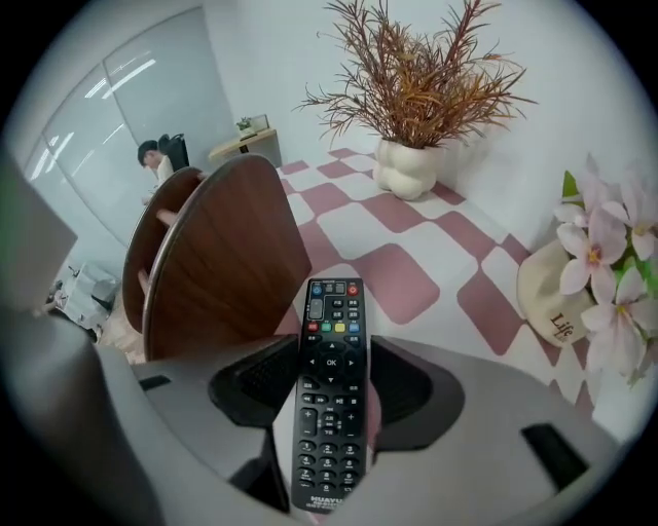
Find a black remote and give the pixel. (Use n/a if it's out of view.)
332,309
